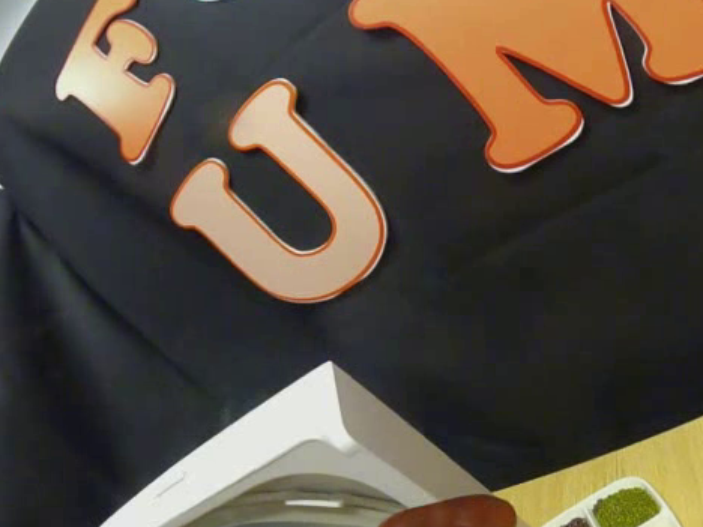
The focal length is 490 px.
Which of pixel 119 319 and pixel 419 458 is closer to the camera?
pixel 419 458

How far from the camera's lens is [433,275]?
0.62 metres

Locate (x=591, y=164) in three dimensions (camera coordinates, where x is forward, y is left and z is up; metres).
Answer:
(0.483, -0.259, 0.138)

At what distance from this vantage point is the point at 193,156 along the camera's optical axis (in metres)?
0.70

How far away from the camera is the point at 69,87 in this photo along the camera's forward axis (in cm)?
72.9

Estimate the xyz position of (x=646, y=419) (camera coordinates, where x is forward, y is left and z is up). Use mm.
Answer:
(574, -434, -242)

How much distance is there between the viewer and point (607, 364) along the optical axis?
1.868 feet

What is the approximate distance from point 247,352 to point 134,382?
0.891 feet

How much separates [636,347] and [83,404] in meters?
0.94

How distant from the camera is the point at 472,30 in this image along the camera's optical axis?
1.543 ft

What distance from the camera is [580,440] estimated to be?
2.076ft

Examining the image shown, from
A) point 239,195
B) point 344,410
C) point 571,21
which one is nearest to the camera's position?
point 344,410

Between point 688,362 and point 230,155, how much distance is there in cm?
71.4

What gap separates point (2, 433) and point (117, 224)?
1.546 feet

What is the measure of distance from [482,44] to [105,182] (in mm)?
656

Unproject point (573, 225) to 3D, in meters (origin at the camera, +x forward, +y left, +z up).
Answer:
(0.521, -0.254, 0.059)

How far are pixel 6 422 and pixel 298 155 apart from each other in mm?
711

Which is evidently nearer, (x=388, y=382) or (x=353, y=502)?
(x=353, y=502)

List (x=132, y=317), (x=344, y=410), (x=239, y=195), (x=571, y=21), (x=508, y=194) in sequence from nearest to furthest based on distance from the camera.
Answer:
(x=344, y=410)
(x=571, y=21)
(x=508, y=194)
(x=239, y=195)
(x=132, y=317)

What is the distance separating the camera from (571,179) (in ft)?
1.64

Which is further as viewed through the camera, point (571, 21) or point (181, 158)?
point (181, 158)

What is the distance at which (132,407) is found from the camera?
835 mm

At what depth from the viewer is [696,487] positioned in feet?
1.23
